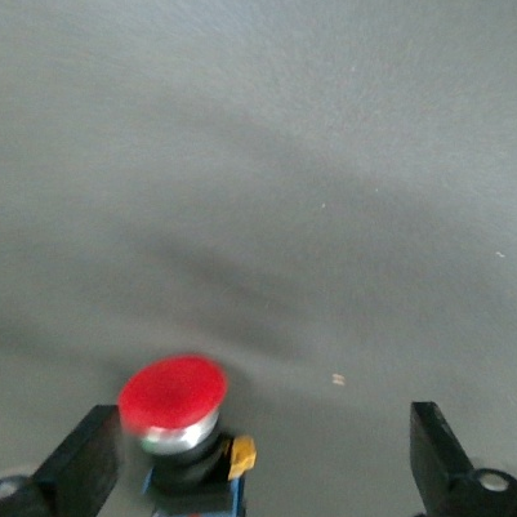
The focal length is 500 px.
What two moves in the plane perpendicular to the gripper's axis would put the TCP in line with the red button @ (177, 417)? Measure in cm. A rough figure will do. Use signs: + is left and down.
3, 0
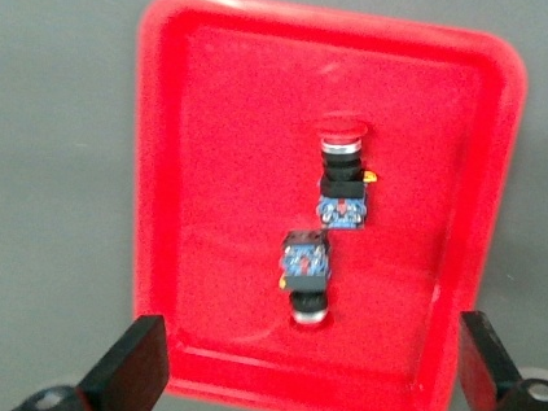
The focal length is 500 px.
What two moves in the plane perpendicular to the gripper's axis would put the TCP in line with the red tray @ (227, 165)? Measure in cm. A rough figure will do. Positive means left and down.
8, -4
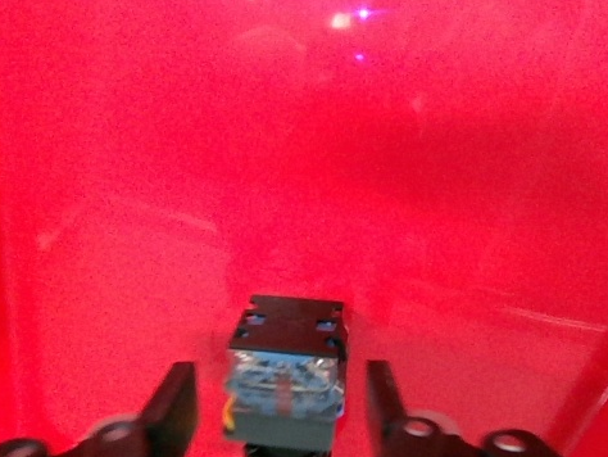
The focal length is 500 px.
What two moves in the plane perpendicular to the gripper's axis would put the TCP in line with the red-capped button @ (286, 381)? Measure in cm. A rough figure will do. Count left and down as positive.
0, -2
